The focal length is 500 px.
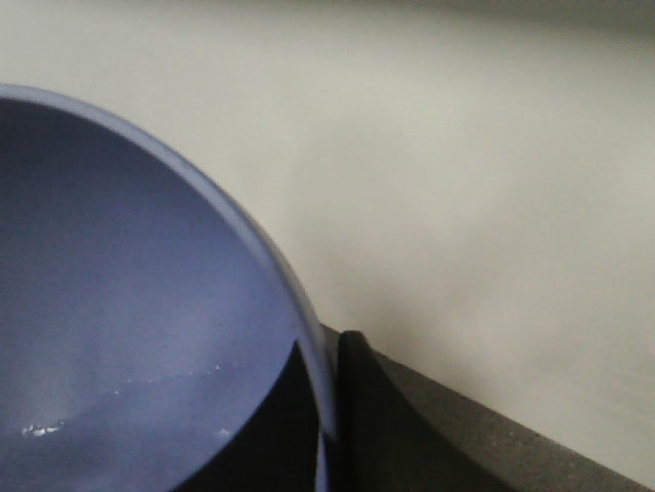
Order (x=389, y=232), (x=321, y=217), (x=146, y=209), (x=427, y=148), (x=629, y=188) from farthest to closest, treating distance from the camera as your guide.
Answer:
(x=321, y=217) > (x=389, y=232) > (x=427, y=148) > (x=629, y=188) > (x=146, y=209)

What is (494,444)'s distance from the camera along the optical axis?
349 mm

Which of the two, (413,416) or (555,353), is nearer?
(413,416)

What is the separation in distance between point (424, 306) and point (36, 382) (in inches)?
10.82

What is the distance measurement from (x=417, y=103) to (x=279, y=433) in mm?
257

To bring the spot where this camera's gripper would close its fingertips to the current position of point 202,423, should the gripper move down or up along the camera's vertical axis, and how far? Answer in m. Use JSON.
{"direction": "down", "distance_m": 0.022}

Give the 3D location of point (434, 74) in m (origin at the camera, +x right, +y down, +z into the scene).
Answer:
(0.059, -0.092, 0.287)

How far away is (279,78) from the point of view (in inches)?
13.70

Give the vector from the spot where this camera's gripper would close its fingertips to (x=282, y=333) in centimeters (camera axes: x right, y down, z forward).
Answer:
(-1.4, -0.5, 1.8)

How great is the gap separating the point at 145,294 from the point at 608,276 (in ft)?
0.825

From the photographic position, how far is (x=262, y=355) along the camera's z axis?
0.140 meters

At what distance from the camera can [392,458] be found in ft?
0.220

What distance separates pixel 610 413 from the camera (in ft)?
1.066

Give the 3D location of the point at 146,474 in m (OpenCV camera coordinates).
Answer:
(-0.053, 0.068, 0.144)

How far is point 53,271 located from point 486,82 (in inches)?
8.96

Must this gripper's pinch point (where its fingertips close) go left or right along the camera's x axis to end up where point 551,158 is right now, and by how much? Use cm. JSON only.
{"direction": "right", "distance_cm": 11.8}

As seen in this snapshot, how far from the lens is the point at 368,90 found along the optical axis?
1.032 ft

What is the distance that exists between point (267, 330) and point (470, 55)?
203 mm

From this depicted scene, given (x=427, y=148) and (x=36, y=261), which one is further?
(x=427, y=148)

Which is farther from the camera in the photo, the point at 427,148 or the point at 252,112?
the point at 252,112

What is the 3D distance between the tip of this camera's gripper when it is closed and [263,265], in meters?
0.033

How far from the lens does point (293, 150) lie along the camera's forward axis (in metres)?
0.373

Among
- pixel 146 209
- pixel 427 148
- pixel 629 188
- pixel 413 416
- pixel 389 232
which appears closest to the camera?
pixel 413 416

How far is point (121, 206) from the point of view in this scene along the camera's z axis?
0.138 m

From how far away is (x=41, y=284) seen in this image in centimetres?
14.7

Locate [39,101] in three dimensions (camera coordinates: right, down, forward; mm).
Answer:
(-68, -31, 118)

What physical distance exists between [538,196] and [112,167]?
0.766 ft
